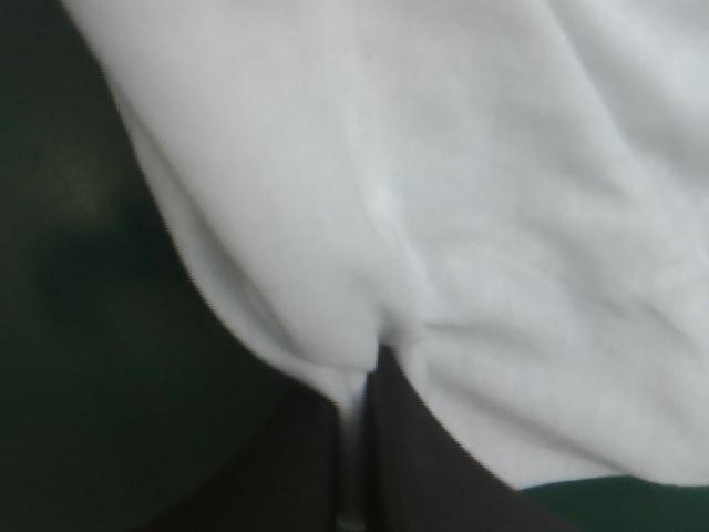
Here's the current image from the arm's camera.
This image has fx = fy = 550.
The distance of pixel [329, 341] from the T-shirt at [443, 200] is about 4 centimetres.
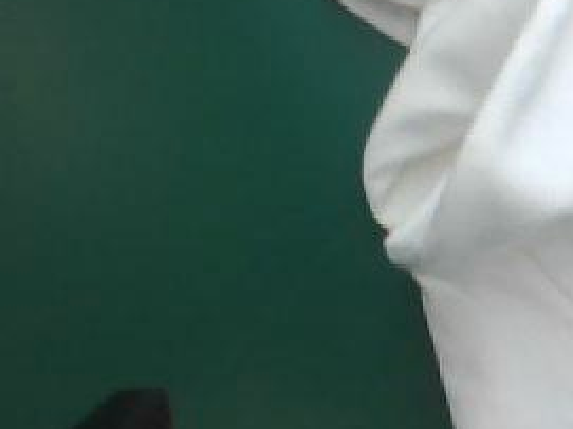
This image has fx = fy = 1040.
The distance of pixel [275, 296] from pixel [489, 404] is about 8 centimetres.
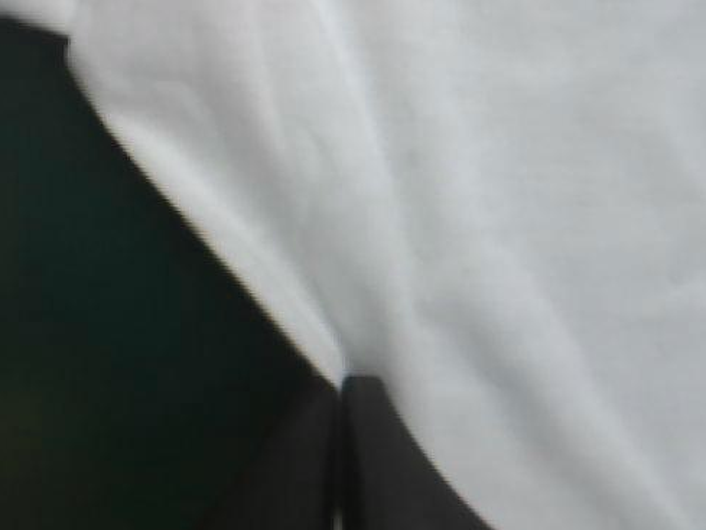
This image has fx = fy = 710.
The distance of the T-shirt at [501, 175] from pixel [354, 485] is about 7 centimetres.
